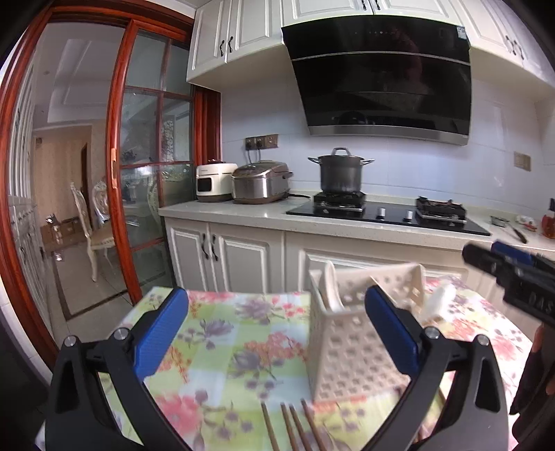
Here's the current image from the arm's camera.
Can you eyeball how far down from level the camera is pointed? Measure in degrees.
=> 15
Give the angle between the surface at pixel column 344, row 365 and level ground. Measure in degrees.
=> 85
